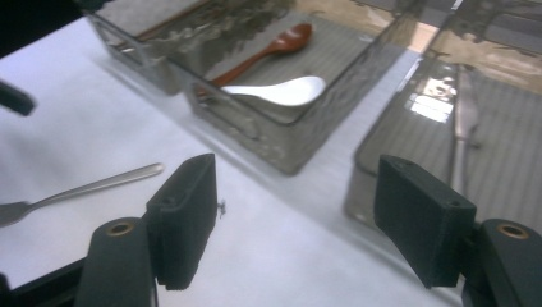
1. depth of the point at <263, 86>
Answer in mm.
The camera is 335 millimeters from the point at <263, 86>.
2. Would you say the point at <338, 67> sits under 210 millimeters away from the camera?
Nope
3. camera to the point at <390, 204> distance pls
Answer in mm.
It's 91 millimeters away.
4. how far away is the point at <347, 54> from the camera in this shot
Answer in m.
It's about 0.354 meters away.
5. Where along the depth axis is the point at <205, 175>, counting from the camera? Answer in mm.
85 millimeters, roughly.
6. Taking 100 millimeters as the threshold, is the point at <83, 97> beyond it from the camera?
Yep
